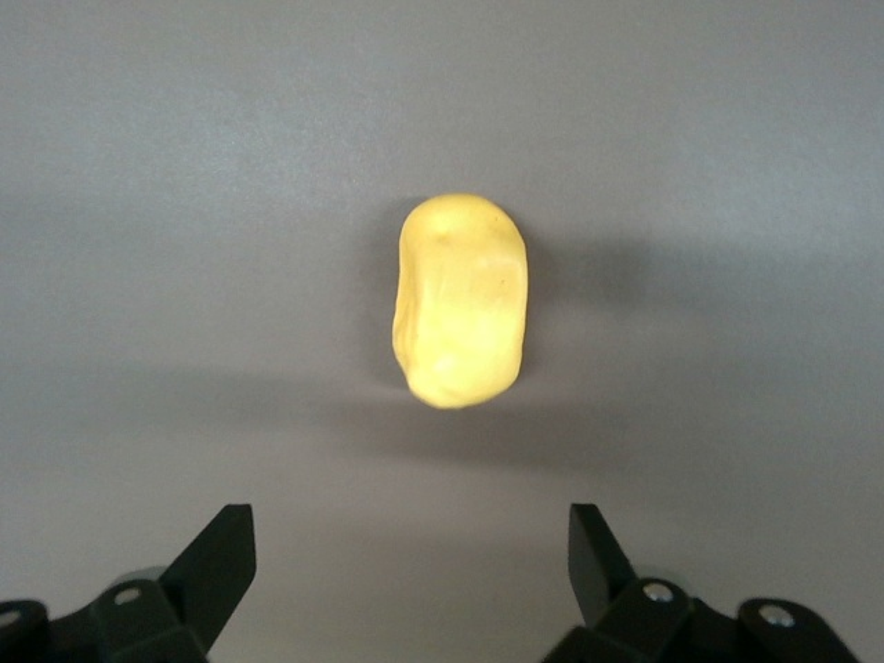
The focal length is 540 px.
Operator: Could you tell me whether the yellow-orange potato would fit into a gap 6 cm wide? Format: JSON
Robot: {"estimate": true}
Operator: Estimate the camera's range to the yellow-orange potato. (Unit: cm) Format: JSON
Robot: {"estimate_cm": 18.5}
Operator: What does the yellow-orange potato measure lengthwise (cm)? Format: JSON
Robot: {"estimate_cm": 7.9}
